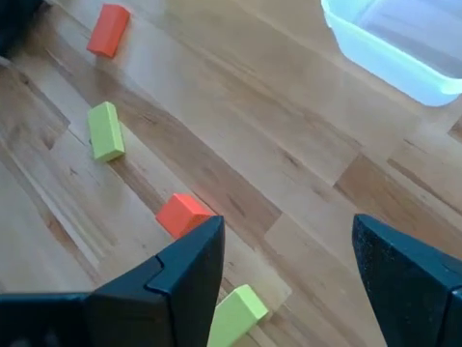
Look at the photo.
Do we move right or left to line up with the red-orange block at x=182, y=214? Left.
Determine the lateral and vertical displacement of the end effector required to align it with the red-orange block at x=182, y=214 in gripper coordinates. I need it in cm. Left by 8.0 cm, then down by 7.4 cm.
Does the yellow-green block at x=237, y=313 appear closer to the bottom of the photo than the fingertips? Yes.
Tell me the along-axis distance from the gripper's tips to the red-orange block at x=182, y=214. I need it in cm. 15.0 cm.
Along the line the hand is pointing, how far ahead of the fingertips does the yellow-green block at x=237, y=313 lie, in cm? 9.6 cm.
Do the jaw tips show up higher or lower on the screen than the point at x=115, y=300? Higher.
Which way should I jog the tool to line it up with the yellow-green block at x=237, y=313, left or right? Left.
